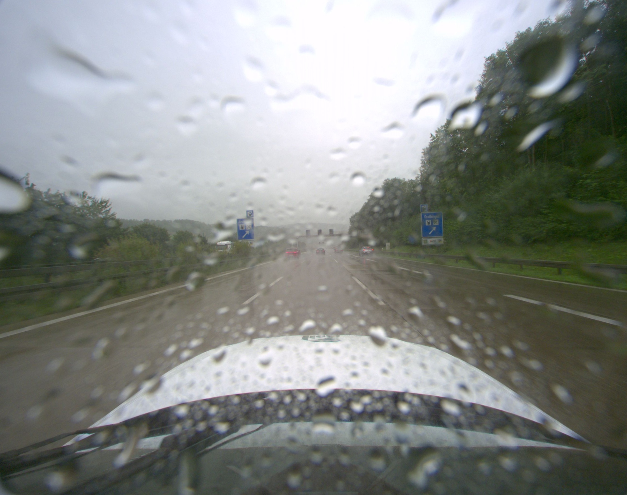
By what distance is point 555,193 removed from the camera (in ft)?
49.7

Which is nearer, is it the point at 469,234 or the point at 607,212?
the point at 607,212

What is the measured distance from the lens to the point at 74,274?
791cm

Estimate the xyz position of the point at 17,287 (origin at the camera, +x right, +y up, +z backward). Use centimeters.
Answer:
(-813, -110, -635)

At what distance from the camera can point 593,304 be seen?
588 centimetres

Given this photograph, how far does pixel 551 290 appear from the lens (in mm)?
7682

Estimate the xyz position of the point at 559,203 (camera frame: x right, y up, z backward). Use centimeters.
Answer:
(1520, 266, -1474)

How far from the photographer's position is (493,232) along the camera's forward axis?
794 inches

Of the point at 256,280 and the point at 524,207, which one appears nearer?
the point at 524,207

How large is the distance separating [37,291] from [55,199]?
108 feet

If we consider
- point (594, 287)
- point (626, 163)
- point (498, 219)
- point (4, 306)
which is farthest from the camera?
point (498, 219)

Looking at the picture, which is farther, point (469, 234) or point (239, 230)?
point (239, 230)

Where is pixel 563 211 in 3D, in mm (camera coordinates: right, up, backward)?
(15049, 2081, -14353)

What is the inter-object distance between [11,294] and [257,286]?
22085 mm

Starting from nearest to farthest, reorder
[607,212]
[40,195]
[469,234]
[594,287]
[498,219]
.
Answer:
[594,287] < [607,212] < [498,219] < [469,234] < [40,195]

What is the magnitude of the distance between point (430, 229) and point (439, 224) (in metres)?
1.17

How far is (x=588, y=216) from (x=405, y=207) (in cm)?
1522

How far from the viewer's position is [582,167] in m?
14.9

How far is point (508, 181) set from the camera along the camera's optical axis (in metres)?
18.2

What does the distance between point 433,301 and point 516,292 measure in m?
3.31

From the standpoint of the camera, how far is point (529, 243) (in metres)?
17.0

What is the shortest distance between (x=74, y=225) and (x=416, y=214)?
41131mm

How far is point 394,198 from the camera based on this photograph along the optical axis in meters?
27.4
